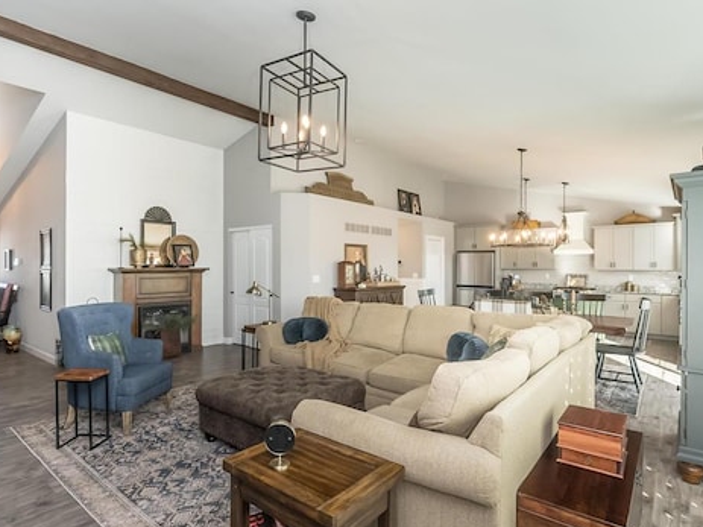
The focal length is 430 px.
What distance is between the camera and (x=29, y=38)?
13.7 feet

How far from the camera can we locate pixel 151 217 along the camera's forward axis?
21.3 feet

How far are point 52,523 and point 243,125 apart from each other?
6229 millimetres

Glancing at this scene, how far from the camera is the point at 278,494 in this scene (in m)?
1.43

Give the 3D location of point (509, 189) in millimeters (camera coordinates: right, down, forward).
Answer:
(3592, -1702, 10356)

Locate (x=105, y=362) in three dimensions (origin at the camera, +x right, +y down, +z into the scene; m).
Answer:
(-1.98, 0.79, 3.32)

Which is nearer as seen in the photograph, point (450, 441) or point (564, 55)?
point (450, 441)

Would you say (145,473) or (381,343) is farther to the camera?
(381,343)

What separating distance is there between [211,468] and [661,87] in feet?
15.7

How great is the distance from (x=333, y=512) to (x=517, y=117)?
5.04 meters

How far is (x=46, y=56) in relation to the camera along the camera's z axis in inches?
188

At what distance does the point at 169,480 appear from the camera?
8.68ft

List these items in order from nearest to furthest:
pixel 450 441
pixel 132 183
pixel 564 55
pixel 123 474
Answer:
pixel 450 441
pixel 123 474
pixel 564 55
pixel 132 183

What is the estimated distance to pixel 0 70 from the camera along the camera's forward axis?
4.67 metres

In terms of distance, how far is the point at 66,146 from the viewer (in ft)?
18.2

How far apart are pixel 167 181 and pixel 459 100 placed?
4554 millimetres

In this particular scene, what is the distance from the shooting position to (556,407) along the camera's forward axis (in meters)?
2.60

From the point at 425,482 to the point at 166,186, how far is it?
6380 mm

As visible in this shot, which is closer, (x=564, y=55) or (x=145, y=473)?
(x=145, y=473)

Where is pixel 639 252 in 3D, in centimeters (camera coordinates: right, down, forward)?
(547, -19, 875)

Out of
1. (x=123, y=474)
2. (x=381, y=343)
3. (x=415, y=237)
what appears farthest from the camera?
(x=415, y=237)

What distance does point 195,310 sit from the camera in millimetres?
6841

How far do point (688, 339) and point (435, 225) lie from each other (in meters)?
7.50
